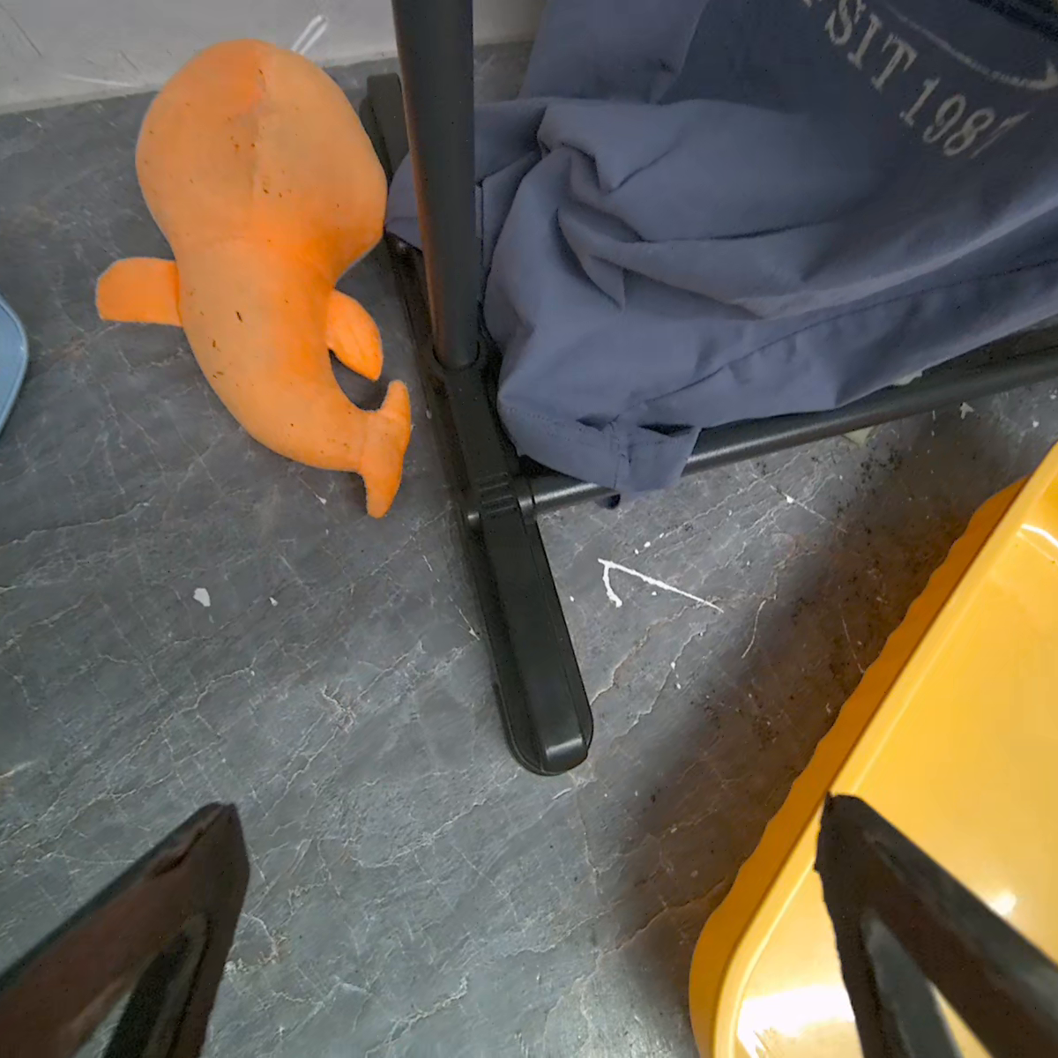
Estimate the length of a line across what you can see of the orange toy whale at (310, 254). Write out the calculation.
Actual size: about 13.8 cm
Edges: (209, 382), (380, 166)
Apparent size = sqrt((380 - 209)^2 + (382 - 166)^2) = 275 px
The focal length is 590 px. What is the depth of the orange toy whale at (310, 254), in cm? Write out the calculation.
Depth = focal length * actual size / apparent size = 590 * 13.8 / 275 = 29.6 cm
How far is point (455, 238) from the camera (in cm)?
22.2
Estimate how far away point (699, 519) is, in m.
0.327
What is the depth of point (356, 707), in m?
0.279
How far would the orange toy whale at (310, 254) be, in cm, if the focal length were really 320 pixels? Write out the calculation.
Depth = focal length * actual size / apparent size = 320 * 13.8 / 275 = 16.1 cm
